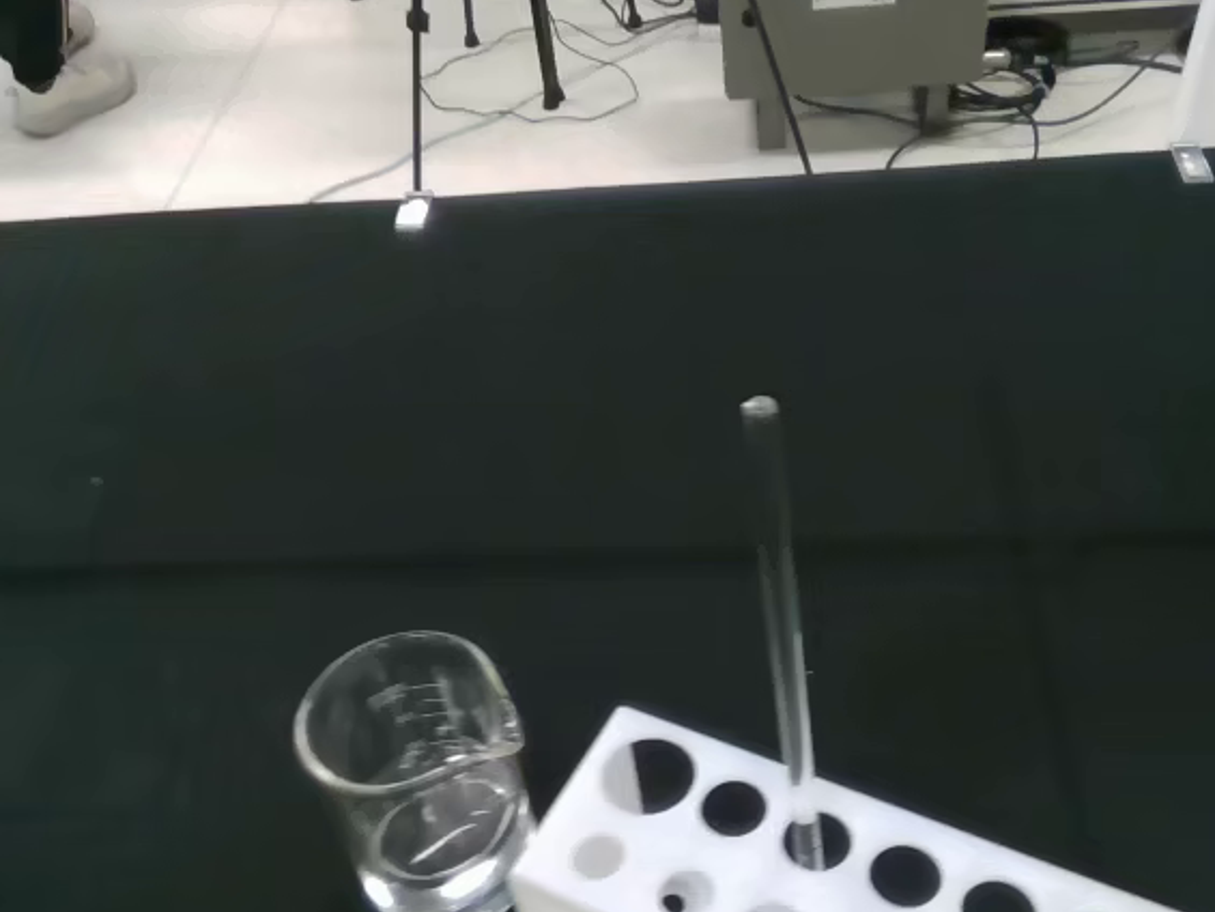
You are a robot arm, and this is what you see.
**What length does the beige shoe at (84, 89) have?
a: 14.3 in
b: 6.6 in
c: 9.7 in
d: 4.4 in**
c

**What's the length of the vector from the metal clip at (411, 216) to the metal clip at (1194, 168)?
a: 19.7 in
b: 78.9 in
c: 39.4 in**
a

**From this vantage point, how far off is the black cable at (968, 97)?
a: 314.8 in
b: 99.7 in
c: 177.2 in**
b

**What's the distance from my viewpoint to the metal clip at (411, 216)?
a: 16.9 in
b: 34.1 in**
b

